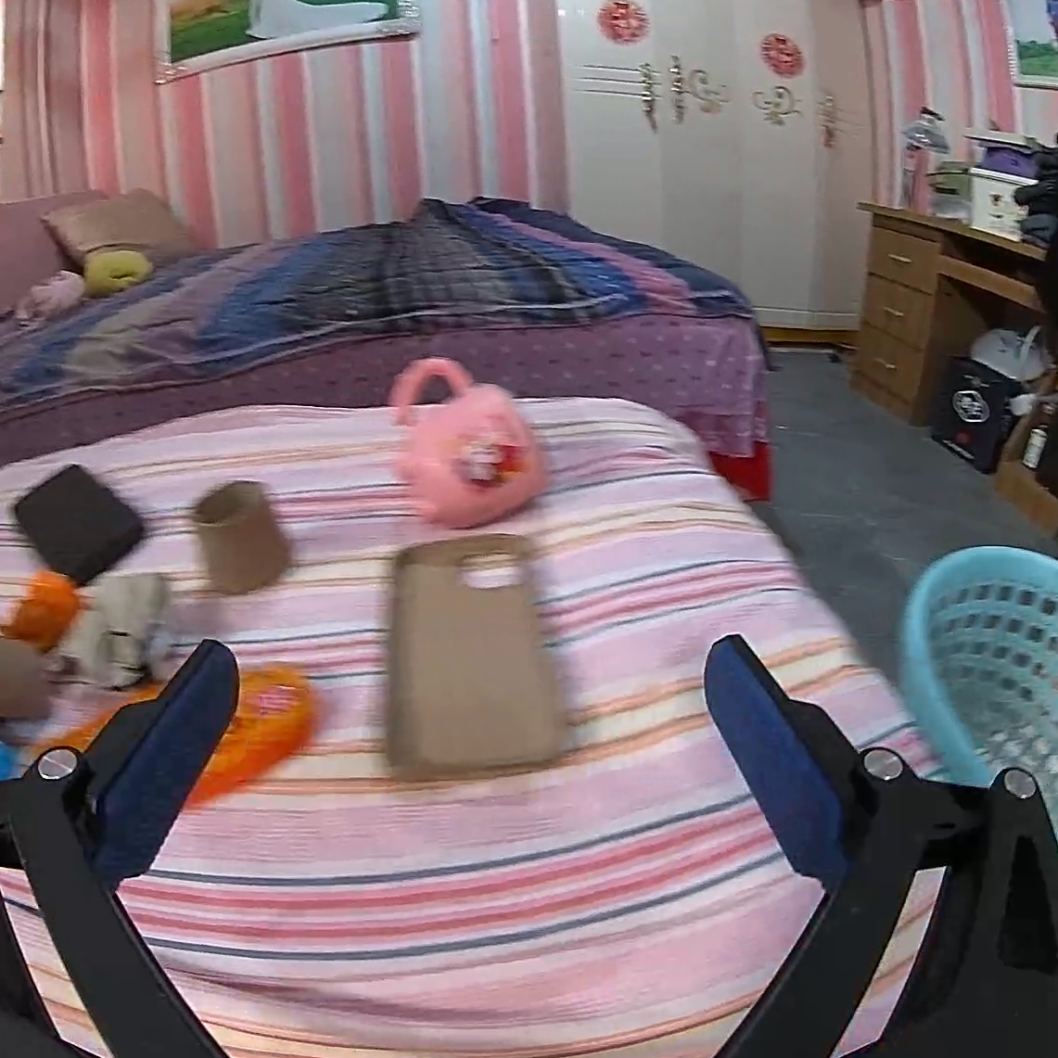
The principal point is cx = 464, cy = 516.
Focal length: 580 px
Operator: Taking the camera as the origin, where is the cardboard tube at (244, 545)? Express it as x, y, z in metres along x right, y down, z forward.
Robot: (-0.120, 0.032, 0.292)
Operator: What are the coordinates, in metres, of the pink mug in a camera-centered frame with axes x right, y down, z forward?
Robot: (0.001, -0.013, 0.318)
